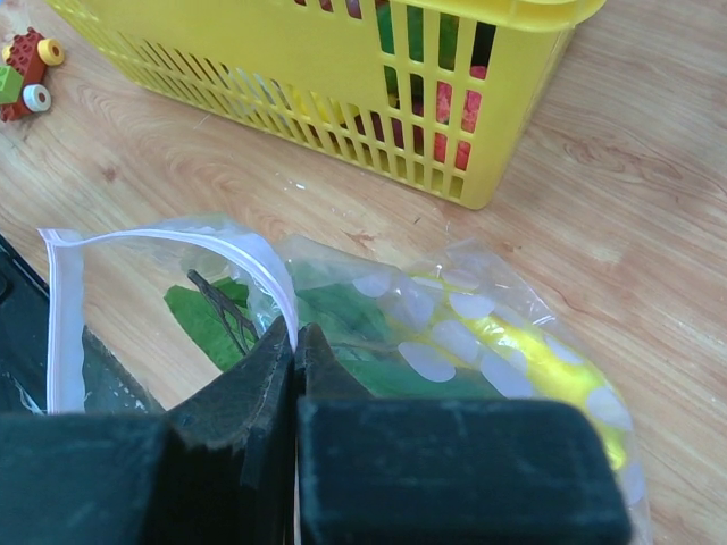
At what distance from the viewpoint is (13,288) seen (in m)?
0.423

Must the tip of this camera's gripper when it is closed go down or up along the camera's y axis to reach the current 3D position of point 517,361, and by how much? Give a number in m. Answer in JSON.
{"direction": "down", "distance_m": 0.042}

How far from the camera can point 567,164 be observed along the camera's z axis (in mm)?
393

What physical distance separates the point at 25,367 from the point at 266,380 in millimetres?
408

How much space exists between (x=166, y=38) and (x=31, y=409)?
31.6 cm

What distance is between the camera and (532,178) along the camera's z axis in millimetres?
393

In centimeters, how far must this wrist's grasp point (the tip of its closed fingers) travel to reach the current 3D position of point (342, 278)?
21.4

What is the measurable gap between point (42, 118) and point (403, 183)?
0.405 m

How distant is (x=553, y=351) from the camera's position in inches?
13.18

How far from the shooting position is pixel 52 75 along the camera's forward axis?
0.514m

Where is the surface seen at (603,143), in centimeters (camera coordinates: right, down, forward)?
(18.5, -10.0, 39.5)

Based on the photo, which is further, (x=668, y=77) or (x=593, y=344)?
(x=668, y=77)

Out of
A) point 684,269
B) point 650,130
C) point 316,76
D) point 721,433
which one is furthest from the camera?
point 650,130

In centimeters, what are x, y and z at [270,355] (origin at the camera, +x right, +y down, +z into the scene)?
(-2.1, 1.9, 11.0)

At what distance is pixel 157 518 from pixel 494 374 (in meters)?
0.314

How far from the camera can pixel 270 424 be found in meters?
0.070

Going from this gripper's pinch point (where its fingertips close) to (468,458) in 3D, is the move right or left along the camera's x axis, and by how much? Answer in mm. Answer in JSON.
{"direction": "right", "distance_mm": 27}

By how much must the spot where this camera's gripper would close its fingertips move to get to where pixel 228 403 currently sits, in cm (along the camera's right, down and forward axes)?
(-0.3, 0.5, -6.6)

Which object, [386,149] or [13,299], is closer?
[386,149]

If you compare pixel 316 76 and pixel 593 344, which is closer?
pixel 316 76

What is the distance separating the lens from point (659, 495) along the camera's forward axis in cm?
31.2

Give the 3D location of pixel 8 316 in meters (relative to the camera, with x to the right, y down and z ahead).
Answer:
(-0.324, 0.040, 0.413)

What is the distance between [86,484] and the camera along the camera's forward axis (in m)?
0.029

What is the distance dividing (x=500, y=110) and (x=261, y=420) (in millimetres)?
214

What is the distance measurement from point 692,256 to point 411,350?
20.6cm

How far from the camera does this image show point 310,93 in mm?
322

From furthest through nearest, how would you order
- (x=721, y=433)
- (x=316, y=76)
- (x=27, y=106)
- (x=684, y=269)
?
1. (x=27, y=106)
2. (x=684, y=269)
3. (x=721, y=433)
4. (x=316, y=76)
